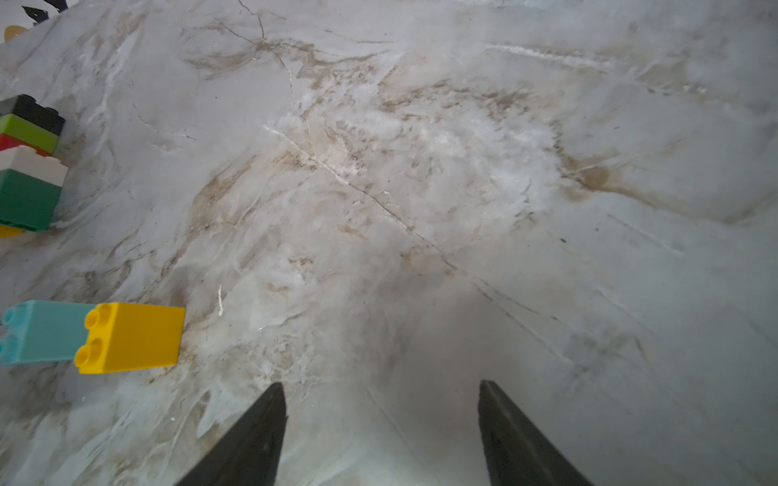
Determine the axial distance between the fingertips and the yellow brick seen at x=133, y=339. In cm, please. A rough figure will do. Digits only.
4
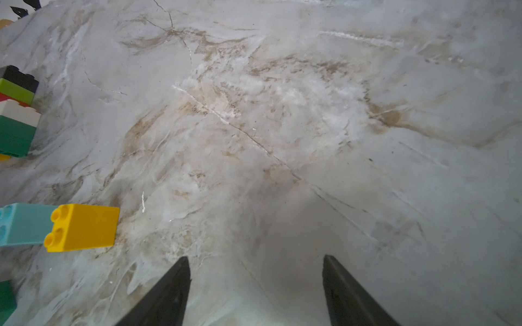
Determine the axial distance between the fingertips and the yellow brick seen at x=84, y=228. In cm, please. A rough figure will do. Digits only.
4
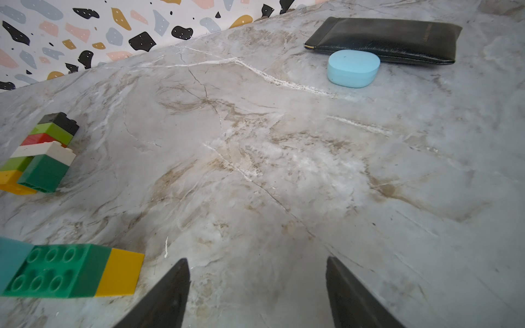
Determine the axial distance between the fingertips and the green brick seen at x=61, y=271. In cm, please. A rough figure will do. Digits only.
2
